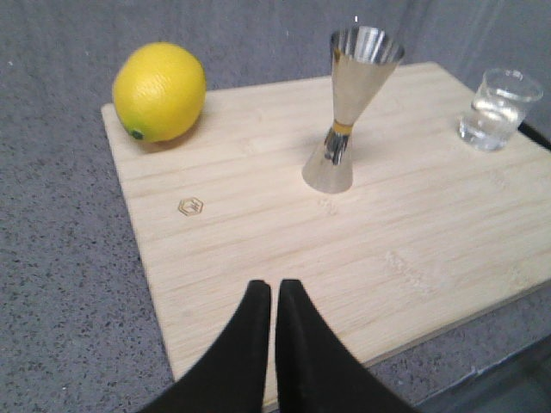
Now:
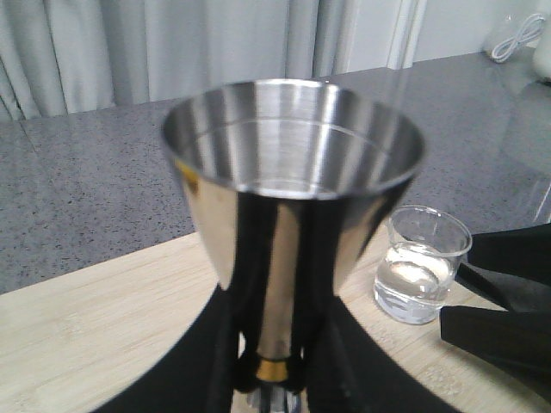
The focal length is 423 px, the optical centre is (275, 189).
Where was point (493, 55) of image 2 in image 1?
out of view
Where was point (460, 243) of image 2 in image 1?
[533, 94]
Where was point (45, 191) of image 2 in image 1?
[214, 34]
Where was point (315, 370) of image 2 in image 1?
on the gripper
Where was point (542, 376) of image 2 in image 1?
out of view
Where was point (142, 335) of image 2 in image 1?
[303, 126]
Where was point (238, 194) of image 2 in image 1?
moved
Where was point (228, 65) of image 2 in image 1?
out of view
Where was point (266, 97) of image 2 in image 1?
moved
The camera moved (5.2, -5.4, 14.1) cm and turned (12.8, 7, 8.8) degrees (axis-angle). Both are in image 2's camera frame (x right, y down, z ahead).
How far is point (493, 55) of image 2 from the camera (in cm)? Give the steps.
In image 1: out of view, so can't triangulate
Depth ≈ 99.9 cm
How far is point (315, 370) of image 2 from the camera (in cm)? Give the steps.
In image 1: it moves with the camera, so can't triangulate
Depth ≈ 7.8 cm
